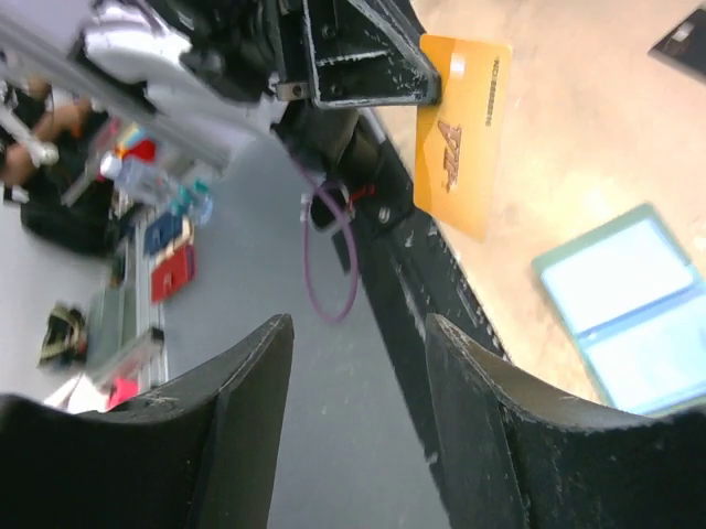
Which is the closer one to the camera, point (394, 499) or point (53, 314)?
point (394, 499)

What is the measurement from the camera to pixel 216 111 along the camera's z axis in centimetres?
48.5

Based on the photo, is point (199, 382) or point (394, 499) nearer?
point (199, 382)

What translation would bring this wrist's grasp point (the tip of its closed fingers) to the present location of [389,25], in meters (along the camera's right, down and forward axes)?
(0.014, -0.131, 0.048)

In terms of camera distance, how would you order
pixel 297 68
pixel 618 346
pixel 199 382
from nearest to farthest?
pixel 199 382, pixel 297 68, pixel 618 346

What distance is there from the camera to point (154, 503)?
0.190ft

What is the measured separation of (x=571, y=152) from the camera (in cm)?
41.6

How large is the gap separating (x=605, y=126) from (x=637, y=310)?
0.181 m

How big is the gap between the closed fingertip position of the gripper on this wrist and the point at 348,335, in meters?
0.359

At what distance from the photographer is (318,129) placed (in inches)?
17.83

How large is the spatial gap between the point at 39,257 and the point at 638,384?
2971mm

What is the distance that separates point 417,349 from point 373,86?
0.946 feet

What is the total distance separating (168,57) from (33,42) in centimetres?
33.1

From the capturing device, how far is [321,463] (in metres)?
0.470

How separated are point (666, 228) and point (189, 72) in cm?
42.2

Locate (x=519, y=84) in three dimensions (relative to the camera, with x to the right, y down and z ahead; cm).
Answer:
(17.4, -20.7, 47.7)

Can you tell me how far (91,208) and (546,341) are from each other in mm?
1698

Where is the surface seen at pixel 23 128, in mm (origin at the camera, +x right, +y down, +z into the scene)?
(-1048, -443, 1329)

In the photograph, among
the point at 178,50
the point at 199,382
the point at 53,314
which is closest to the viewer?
the point at 199,382

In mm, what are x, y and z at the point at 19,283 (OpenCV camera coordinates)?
(-1833, 67, 2293)

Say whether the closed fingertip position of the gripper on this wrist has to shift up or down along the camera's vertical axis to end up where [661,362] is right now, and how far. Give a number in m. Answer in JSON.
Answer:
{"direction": "down", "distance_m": 0.049}

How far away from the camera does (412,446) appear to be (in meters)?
0.415

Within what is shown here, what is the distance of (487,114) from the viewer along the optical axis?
0.573 ft

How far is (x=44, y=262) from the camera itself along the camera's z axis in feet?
8.094

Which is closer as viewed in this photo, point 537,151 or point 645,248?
point 645,248

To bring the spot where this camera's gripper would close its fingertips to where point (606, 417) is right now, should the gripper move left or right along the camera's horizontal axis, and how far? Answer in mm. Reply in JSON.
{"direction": "right", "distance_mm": 38}

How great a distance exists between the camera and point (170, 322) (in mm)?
747
